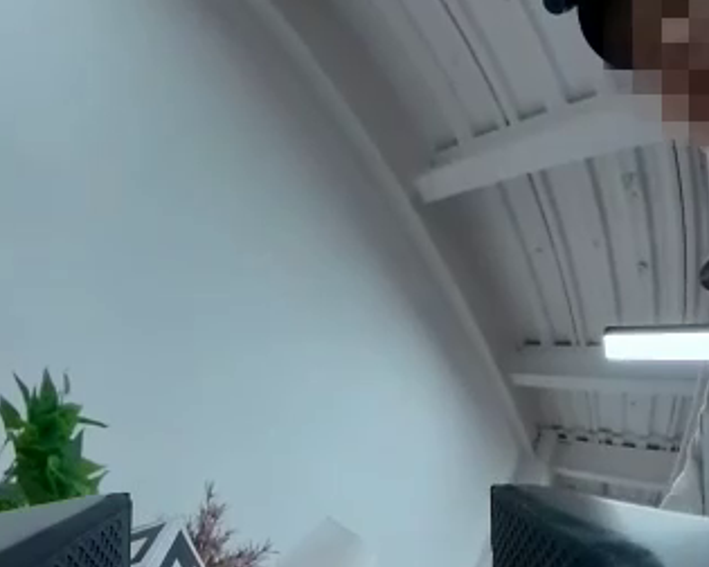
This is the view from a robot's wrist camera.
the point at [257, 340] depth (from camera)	123 centimetres.
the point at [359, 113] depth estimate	156 centimetres.
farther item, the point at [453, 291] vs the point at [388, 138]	The point at [453, 291].
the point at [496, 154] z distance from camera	146 centimetres.
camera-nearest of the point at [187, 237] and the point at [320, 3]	The point at [187, 237].
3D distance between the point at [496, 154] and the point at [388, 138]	53 centimetres.
